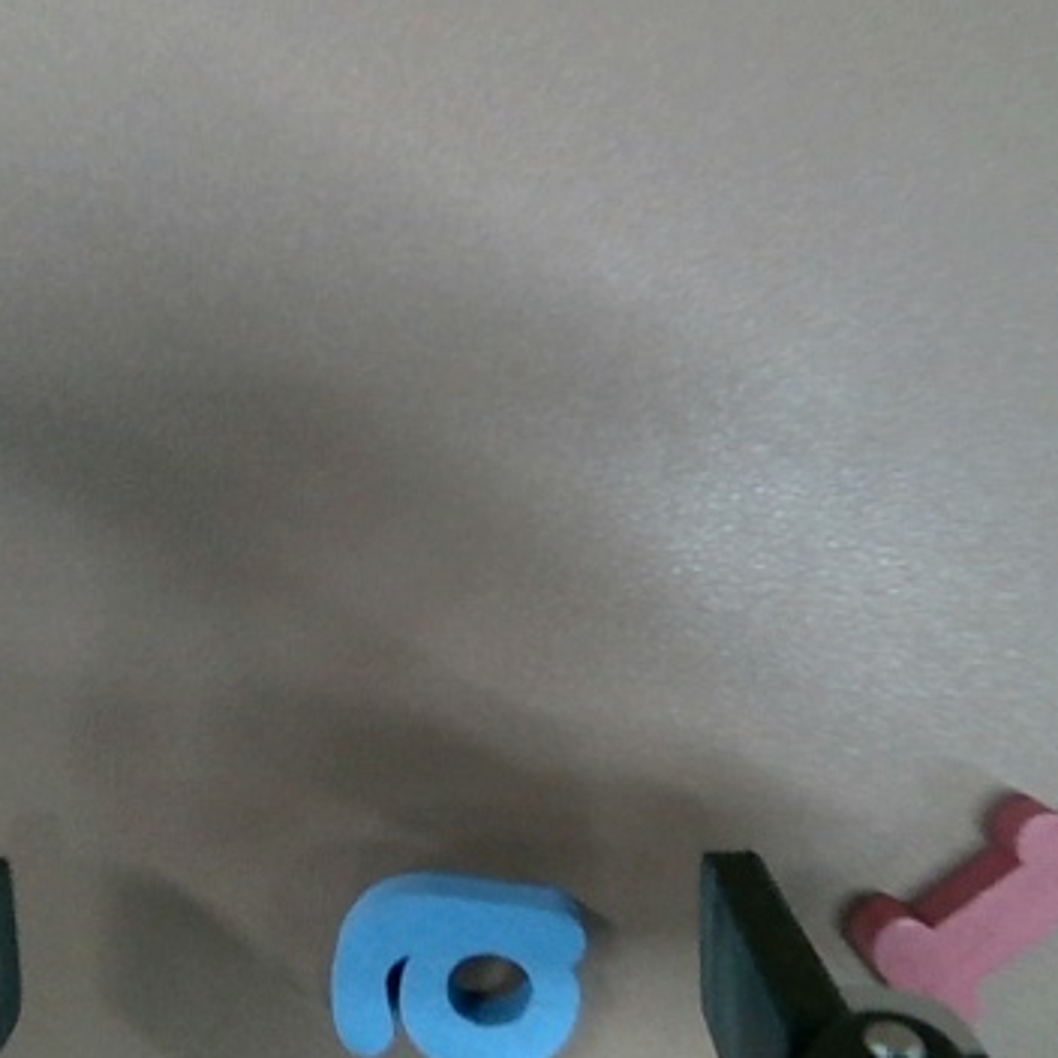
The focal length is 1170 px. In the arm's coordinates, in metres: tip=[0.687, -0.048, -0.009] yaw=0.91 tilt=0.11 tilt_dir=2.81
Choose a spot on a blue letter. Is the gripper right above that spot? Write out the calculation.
Blue letter: pixel (461, 975)
Spot straight below the gripper: (360, 872)
Error right in the image ~ 0.015 m
Error up in the image ~ -0.013 m
Image right, in the arm's axes = (cos(yaw), sin(yaw)) = (cos(0.91), sin(0.91)) = (0.614, 0.790)
Image up, in the arm's axes = (-sin(yaw), cos(yaw)) = (-0.790, 0.614)
Move = error right * image right + error up * image up = 0.015 * (0.614, 0.790) + (-0.013) * (-0.790, 0.614) = (0.019, 0.004) m
Goal = tip + move = (0.687, -0.048) + (0.019, 0.004) = (0.706, -0.044) m
Distance to move = sqrt(0.019**2 + 0.004**2) = 0.019 m
Lined up (within 0.02 m)? 0.019 < 0.02, so yes
